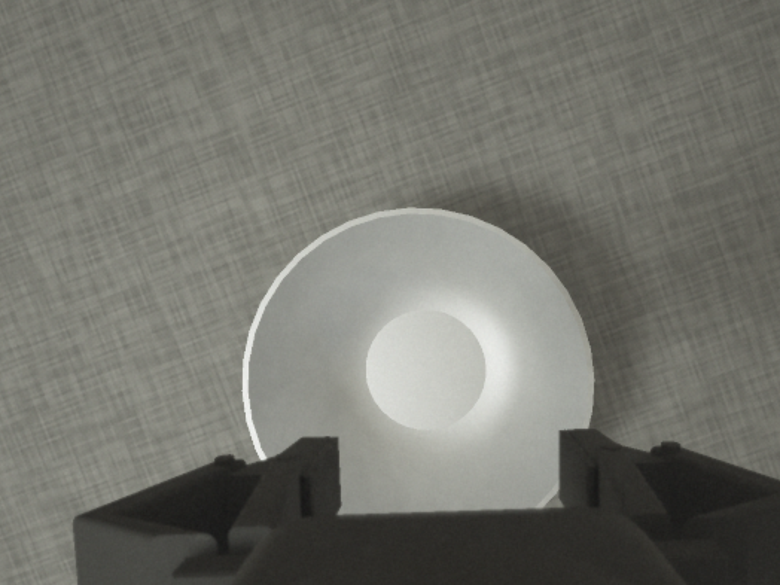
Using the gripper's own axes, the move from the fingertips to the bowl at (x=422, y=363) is 2 cm to the left, 0 cm up and 17 cm forward.
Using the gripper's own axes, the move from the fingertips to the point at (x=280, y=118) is 11 cm to the left, 16 cm up and 18 cm forward.
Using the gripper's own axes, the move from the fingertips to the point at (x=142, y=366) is 20 cm to the left, 0 cm up and 18 cm forward.
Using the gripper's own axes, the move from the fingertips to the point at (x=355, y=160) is 6 cm to the left, 13 cm up and 18 cm forward.
